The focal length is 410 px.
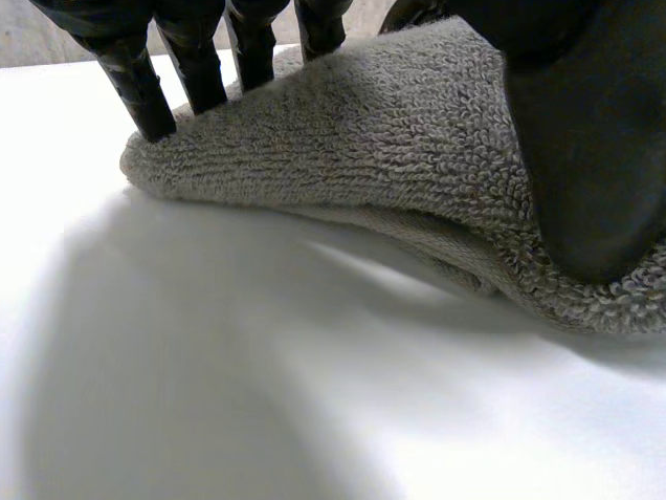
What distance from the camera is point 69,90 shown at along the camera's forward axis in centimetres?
45.4

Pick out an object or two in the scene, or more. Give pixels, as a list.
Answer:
- towel (363, 135)

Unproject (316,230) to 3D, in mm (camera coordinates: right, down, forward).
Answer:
(-12, -15, 306)

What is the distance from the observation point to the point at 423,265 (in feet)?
0.926

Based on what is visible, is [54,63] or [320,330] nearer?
[320,330]

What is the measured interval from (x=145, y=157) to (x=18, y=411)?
18.0cm

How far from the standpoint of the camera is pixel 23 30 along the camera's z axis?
513mm

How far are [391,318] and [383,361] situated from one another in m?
0.032

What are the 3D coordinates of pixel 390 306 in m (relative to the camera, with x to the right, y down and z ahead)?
(0.036, 0.036, 0.259)

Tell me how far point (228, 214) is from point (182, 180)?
0.135 feet

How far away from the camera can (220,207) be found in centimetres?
31.7

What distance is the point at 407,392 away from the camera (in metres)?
0.214

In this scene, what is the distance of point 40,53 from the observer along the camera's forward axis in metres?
0.531

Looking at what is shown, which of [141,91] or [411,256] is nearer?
[141,91]

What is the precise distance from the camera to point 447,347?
0.777ft

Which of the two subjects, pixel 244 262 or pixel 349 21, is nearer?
pixel 244 262

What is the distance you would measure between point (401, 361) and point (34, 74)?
1.771 feet

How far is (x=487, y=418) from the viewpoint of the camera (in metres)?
0.206
